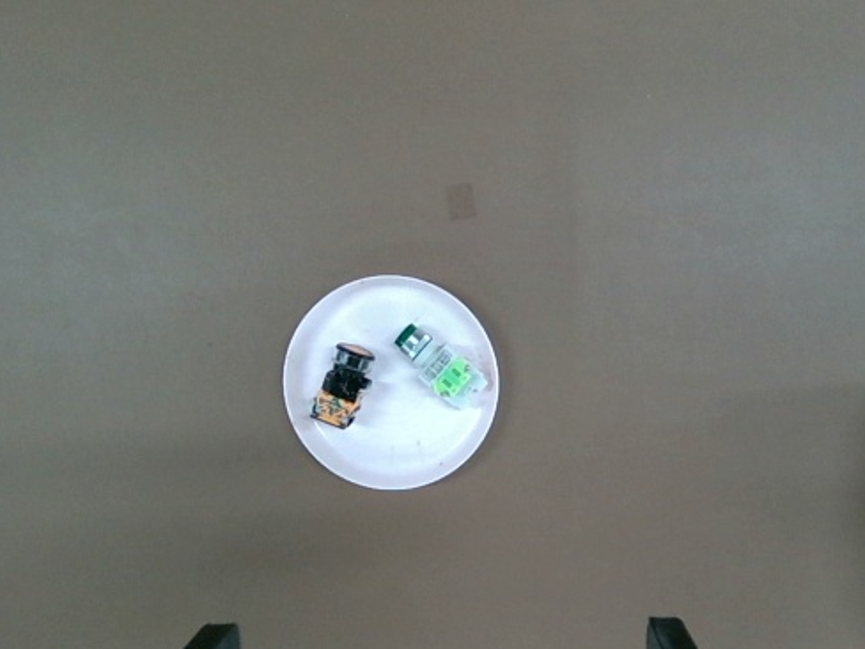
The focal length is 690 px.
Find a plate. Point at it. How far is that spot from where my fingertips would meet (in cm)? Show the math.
Where the fingertips would meet: at (448, 636), depth: about 16.4 cm
Plate: at (405, 440), depth: about 61.1 cm
Ahead = object depth - fingertip depth = 61.1 - 16.4 = 44.7 cm
Right of the fingertips: about -6.6 cm
Down from the fingertips: about -0.5 cm
Total distance = sqrt(ahead^2 + right^2 + down^2) = sqrt(44.7^2 + (-6.6)^2 + (-0.5)^2) = 45.2 cm
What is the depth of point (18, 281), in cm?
60.1
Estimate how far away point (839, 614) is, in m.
0.622
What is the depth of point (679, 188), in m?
0.587
